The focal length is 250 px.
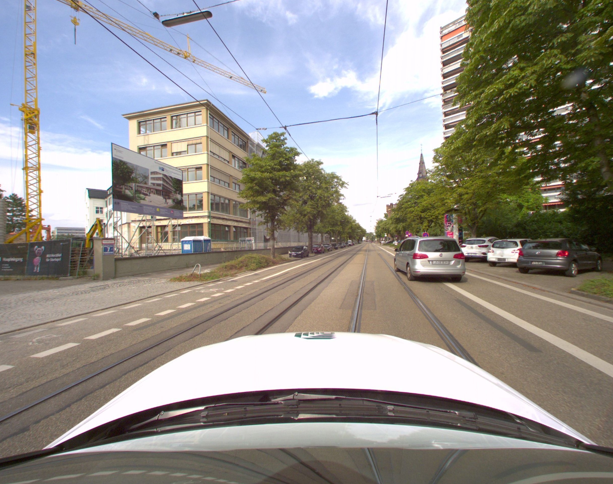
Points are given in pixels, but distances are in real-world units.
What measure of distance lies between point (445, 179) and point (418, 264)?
14.0 meters

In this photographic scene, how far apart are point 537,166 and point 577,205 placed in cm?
486

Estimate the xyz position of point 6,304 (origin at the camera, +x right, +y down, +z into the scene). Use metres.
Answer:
(-8.95, 1.85, 7.53)

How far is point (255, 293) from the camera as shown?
7.91 meters

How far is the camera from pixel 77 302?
7.84 m

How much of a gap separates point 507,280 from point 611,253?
10829 millimetres

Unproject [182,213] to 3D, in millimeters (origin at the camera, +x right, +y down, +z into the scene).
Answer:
(-8823, -2010, 17617)

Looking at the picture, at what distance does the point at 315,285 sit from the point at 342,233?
66714mm

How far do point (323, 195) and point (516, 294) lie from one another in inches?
1019

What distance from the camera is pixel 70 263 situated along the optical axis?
12.5 m

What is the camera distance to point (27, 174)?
2688 centimetres

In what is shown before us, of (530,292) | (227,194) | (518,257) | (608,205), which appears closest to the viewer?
(530,292)

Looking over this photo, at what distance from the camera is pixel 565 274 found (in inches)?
368

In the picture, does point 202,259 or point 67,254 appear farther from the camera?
point 202,259

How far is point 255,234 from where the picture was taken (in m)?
44.6

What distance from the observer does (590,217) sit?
1307 centimetres

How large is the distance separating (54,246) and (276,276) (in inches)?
459

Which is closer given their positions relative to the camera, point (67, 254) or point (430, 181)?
point (67, 254)

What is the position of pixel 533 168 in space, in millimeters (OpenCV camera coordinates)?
(10708, -3425, 11305)

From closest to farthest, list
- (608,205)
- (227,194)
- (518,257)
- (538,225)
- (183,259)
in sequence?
(518,257)
(608,205)
(183,259)
(538,225)
(227,194)

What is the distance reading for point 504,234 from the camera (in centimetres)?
2518

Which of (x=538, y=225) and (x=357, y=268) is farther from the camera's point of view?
(x=538, y=225)

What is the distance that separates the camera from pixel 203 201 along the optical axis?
33.8 meters
